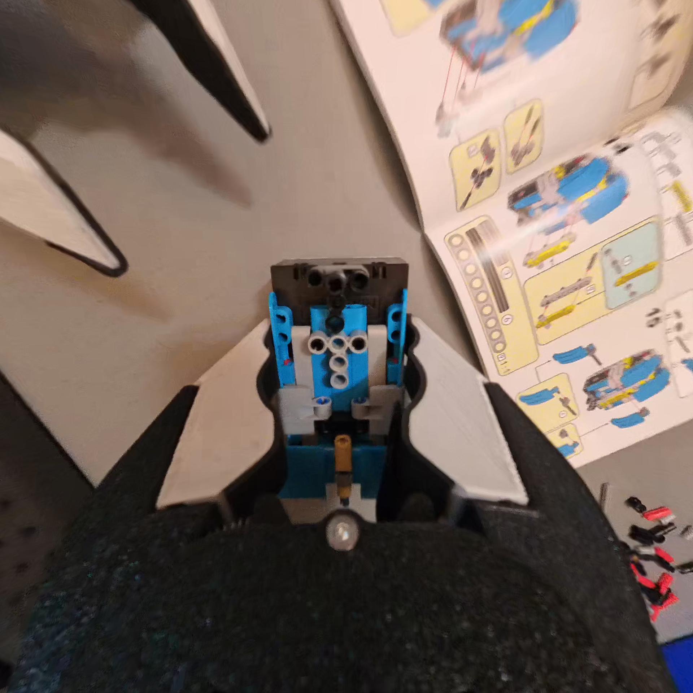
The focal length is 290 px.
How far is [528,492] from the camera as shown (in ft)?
0.20

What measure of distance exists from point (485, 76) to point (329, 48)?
72mm

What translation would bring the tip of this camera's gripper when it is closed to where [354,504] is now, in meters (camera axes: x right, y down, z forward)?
(0.006, 0.125, 0.050)

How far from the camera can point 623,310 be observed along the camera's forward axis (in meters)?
0.16

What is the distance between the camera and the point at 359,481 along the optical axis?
0.451ft

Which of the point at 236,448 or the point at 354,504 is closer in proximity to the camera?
the point at 236,448

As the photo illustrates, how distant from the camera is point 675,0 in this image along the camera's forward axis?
11.7 centimetres

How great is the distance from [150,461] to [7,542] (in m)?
0.22

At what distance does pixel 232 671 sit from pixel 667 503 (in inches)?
12.12

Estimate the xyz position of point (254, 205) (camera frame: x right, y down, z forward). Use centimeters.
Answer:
(-4.8, -7.4, 15.3)

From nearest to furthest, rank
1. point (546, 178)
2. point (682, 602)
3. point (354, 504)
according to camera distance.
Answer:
point (546, 178) → point (354, 504) → point (682, 602)

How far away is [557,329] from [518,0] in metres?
0.15

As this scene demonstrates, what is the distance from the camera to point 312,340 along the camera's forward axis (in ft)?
0.37

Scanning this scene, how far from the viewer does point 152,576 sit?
47 millimetres

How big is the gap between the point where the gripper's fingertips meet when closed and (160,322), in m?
0.11

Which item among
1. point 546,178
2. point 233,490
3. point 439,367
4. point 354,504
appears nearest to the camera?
point 233,490

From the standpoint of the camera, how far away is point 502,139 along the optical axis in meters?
0.13

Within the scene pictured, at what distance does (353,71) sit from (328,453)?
0.591ft

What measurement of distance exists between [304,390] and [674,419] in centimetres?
24.2

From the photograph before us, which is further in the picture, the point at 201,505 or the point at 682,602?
the point at 682,602

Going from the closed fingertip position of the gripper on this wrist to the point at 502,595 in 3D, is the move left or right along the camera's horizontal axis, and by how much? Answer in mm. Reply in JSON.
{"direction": "right", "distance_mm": 25}

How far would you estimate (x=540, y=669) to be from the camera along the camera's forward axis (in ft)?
0.12

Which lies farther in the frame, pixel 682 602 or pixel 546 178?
pixel 682 602

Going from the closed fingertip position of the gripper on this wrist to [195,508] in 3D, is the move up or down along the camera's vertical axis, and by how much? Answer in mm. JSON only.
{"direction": "down", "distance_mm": 48}

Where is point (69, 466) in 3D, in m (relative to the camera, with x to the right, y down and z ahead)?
(-0.174, 0.076, 0.183)

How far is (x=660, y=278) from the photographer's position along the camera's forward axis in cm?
15.8

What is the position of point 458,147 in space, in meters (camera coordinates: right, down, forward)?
(0.052, -0.091, 0.133)
